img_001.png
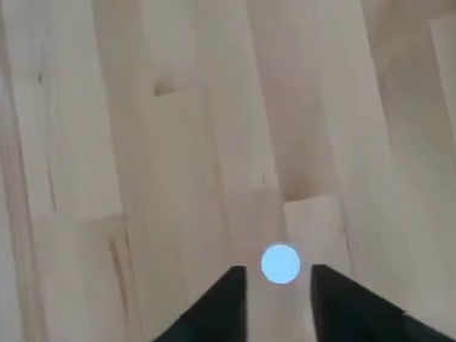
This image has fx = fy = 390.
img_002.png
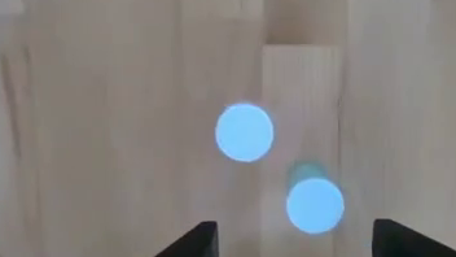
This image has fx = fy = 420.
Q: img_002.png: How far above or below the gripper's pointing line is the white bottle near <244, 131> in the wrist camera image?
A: Up by 7 mm.
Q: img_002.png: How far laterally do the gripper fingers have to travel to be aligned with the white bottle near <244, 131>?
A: Left by 16 mm.
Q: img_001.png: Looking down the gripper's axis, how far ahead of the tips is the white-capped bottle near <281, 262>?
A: 139 mm.
